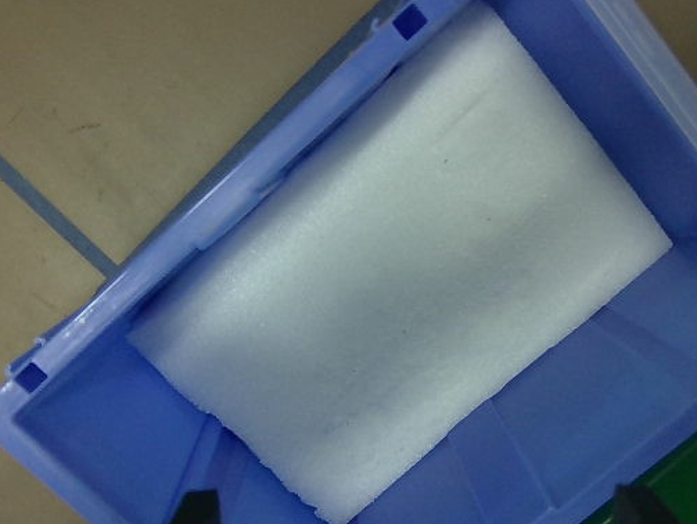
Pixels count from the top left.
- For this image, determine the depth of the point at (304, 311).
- 35.1 cm
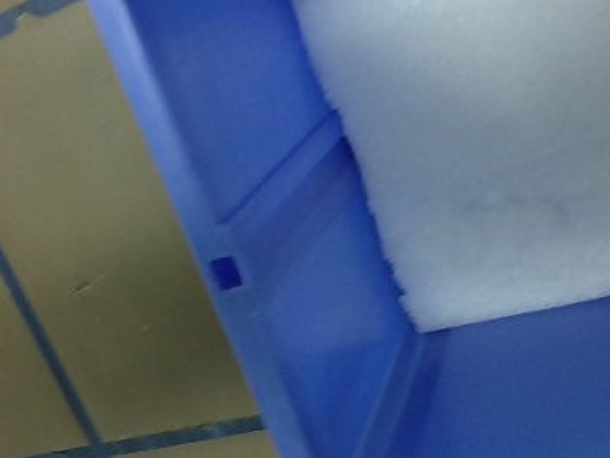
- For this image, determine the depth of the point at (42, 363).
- 46.4 cm
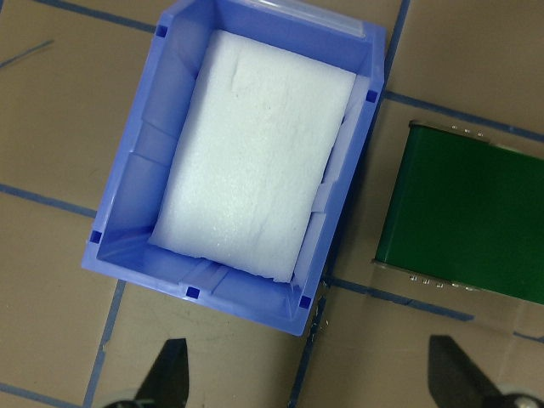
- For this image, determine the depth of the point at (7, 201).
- 47.9 cm
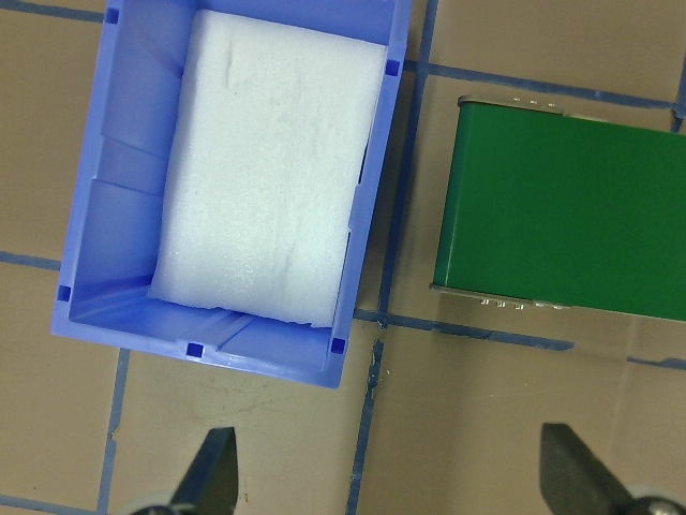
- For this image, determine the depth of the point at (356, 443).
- 47.7 cm
